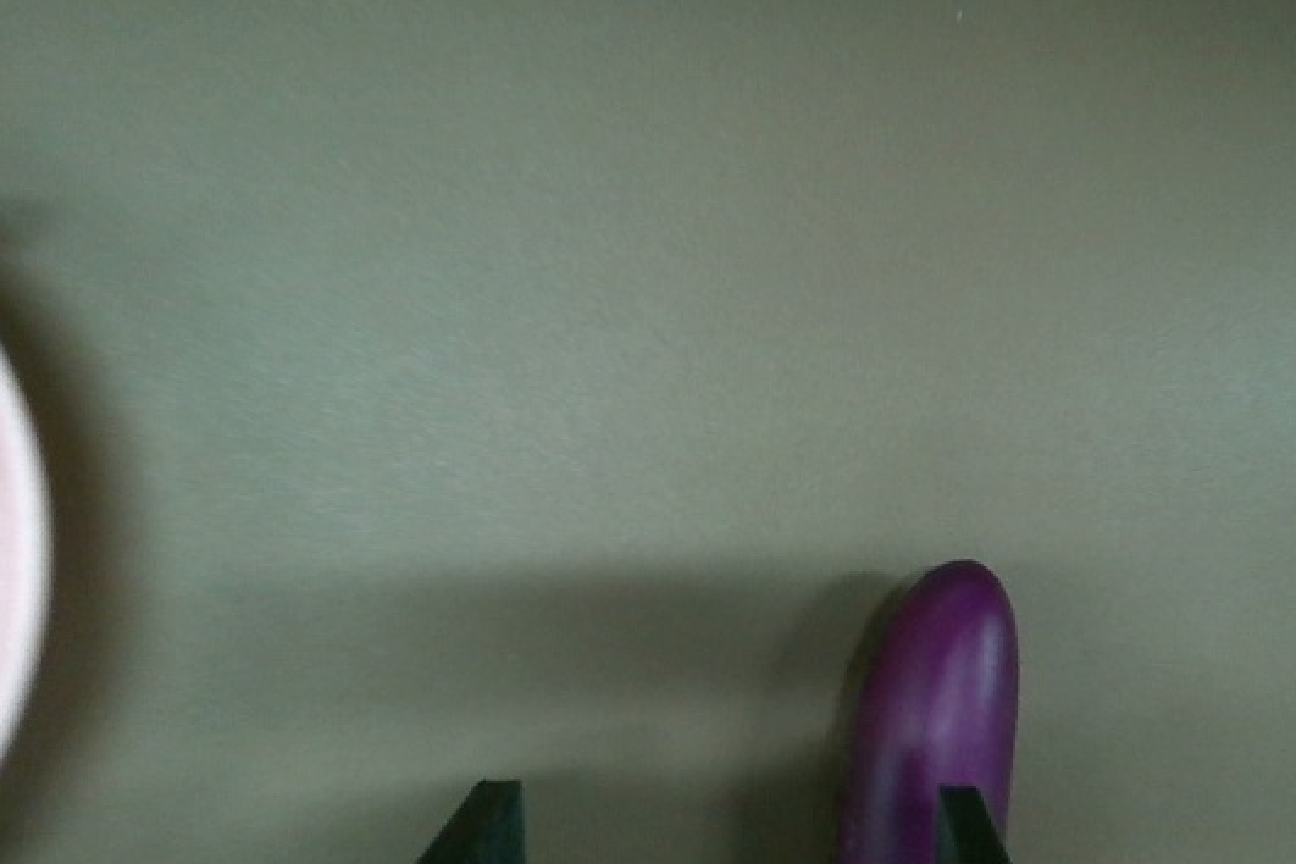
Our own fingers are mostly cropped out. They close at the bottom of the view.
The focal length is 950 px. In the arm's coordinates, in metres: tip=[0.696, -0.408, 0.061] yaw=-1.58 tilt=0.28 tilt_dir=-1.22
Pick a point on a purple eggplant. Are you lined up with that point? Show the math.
Purple eggplant: at (928, 762)
Spot straight below the gripper: (675, 725)
Offset right in the image ≈ 0.051 m
Offset up in the image ≈ -0.004 m
Image right, in the arm's axes = (cos(yaw), sin(yaw)) = (cos(-1.58), sin(-1.58)) = (-0.009, -1.000)
Image up, in the arm's axes = (-sin(yaw), cos(yaw)) = (1.000, -0.009)
Move = offset right · image right + offset up · image up = 0.051 · (-0.009, -1.000) + (-0.004) · (1.000, -0.009) = (-0.004, -0.051) m
Target = tip + move = (0.696, -0.408) + (-0.004, -0.051) = (0.692, -0.459) m
Length of the move = √((-0.004)² + (-0.051)²) = 0.051 m
Lined up (within 0.02 m)? 0.051 ≥ 0.02, so no
